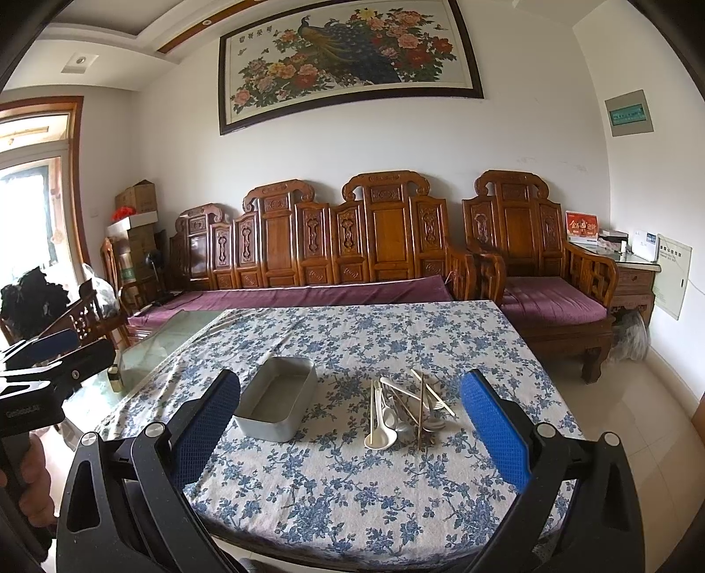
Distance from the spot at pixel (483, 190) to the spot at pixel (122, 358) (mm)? 1942
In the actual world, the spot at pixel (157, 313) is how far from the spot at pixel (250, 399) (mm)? 1415
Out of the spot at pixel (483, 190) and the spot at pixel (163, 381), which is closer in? spot at pixel (163, 381)
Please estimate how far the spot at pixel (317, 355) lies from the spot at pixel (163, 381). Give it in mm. 465
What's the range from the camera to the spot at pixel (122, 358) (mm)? 665
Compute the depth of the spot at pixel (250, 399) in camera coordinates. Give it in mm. 514
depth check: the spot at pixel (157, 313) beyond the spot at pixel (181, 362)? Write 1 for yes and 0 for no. 1
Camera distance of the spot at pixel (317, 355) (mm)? 708
